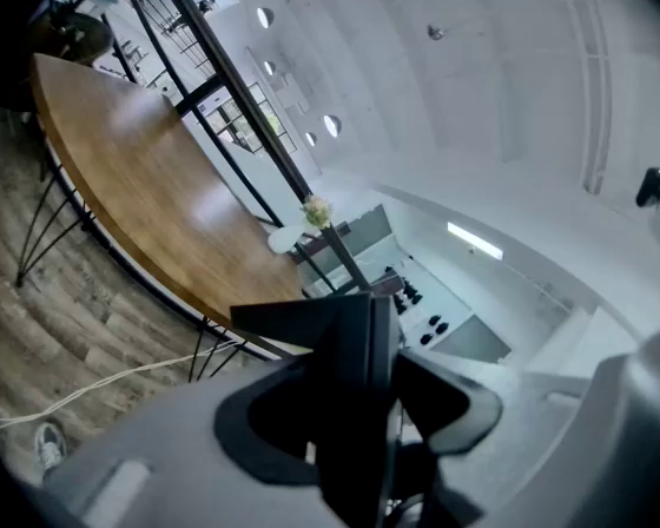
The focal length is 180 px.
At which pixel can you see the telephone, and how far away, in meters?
(356, 391), 0.078 meters

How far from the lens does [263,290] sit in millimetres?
635

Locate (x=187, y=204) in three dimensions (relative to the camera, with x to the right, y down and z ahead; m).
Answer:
(-0.439, -0.181, 0.465)

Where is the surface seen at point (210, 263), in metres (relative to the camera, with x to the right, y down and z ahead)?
(-0.327, -0.002, 0.446)

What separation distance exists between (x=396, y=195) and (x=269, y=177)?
205.8cm

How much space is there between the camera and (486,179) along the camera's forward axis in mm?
1658

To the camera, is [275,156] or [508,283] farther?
[508,283]

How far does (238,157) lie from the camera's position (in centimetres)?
194.9

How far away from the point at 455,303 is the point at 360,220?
2979 mm

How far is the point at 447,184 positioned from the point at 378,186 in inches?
58.41

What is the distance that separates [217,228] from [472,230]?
7.586ft

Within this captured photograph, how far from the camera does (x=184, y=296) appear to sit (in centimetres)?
32.8

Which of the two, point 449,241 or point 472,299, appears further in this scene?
point 449,241

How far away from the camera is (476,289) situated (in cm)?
288.6

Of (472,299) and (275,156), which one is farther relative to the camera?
(472,299)

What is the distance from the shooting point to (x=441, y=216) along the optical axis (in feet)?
6.753

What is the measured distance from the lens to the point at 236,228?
0.707 meters

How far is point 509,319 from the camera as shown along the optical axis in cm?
219.9
